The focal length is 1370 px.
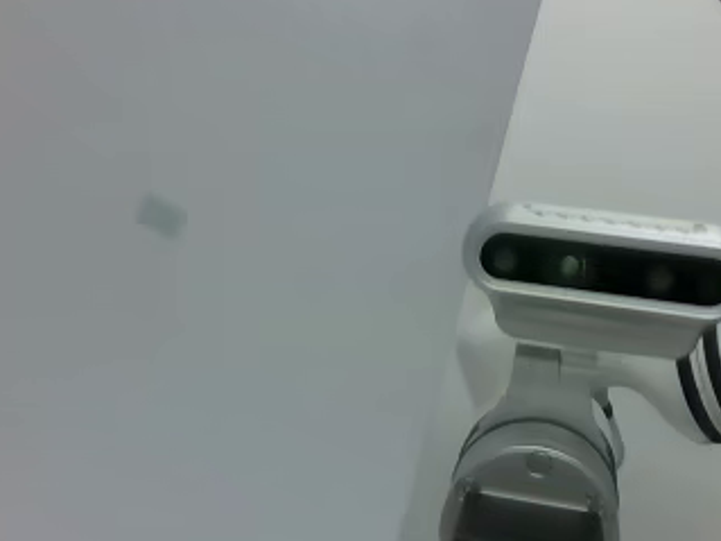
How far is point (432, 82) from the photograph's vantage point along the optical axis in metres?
0.863

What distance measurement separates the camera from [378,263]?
0.866m

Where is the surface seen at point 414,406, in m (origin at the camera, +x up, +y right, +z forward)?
(-0.085, 0.034, 0.865)

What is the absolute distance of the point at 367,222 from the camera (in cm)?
86.6

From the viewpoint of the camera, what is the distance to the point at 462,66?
86.3 centimetres

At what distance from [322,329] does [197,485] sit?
129mm

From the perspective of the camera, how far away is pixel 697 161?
160.9cm

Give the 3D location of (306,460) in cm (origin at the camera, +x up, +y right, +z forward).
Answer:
(-12.1, -3.4, 86.8)

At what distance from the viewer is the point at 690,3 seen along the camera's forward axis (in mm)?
1610

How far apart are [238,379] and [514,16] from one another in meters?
0.280

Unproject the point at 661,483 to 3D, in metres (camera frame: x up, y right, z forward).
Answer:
(-0.243, 0.341, 1.599)

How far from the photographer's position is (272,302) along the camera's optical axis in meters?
0.869

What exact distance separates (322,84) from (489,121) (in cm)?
10.6

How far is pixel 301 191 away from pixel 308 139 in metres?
0.033

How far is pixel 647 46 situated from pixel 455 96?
31.80 inches

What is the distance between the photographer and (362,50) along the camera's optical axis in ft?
2.839

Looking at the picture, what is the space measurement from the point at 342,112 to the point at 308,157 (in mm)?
35

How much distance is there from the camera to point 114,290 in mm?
874
